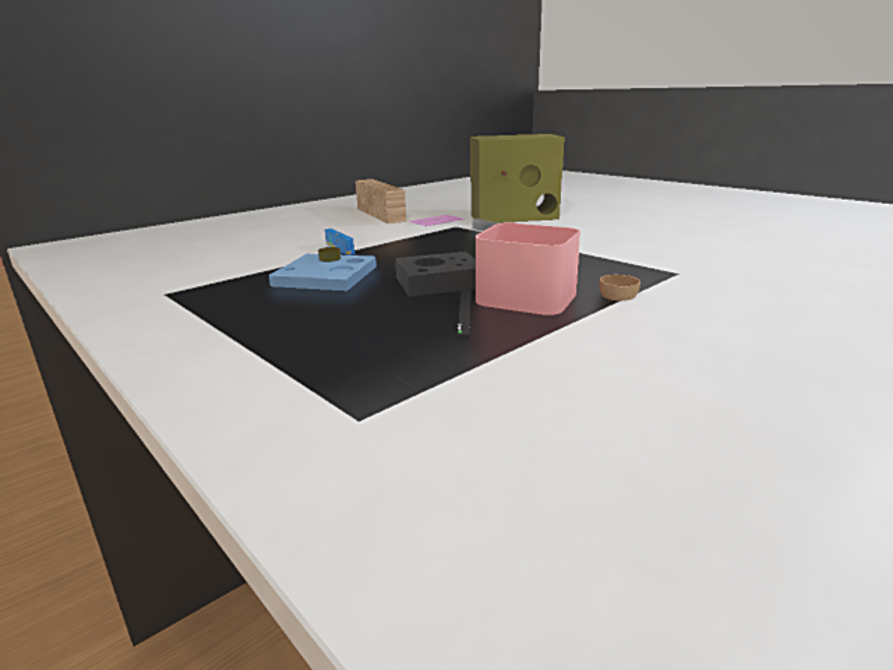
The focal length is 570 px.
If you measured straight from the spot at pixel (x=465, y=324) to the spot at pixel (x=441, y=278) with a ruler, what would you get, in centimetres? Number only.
11.0
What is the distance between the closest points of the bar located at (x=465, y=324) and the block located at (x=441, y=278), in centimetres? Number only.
1.1
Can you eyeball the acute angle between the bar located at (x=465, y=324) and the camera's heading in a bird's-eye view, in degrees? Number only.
3
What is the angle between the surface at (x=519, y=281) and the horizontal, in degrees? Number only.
90
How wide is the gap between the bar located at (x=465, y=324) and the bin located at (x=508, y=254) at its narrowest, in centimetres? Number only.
0.6
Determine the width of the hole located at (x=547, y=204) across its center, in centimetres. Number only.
3.7
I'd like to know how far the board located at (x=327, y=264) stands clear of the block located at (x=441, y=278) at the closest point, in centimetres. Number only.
4.1
